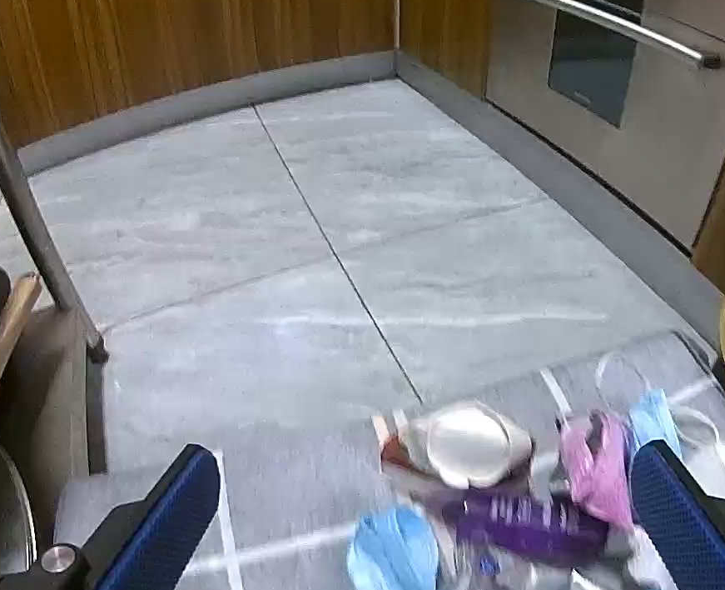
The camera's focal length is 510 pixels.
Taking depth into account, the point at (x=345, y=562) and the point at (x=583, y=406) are 20 cm apart.
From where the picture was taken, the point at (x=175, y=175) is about 111 cm away.
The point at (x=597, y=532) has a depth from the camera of 25 cm.
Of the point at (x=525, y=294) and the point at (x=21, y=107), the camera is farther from the point at (x=21, y=107).
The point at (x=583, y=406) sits 34 cm from the camera.
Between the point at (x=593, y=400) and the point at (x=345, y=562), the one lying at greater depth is the point at (x=593, y=400).
